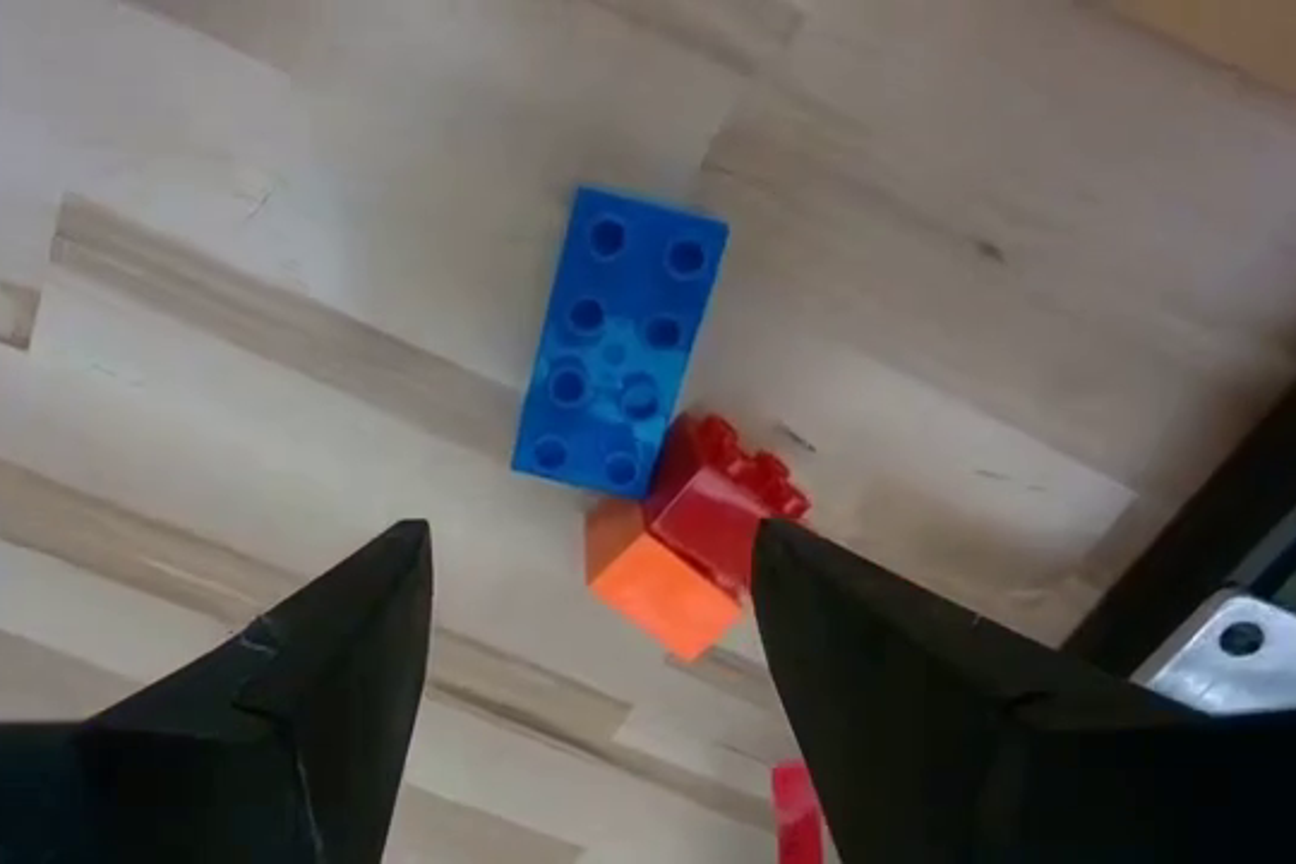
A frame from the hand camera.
Give me the longest visible dimension of the orange block at pixel (649,584). Give it in centimeters. Just the number. 4.1
How much jaw opening does the blue block at pixel (644,248) require, in centimeters? Just the number. 3.0
What's the biggest dimension of the blue block at pixel (644,248), in centimeters? Just the number. 6.2
Distance between the blue block at pixel (644,248) and the orange block at pixel (649,584) please
Give it in centimeters. Just the number. 7.4
Say the depth of the blue block at pixel (644,248). Give it in centimeters. Just the number. 15.7
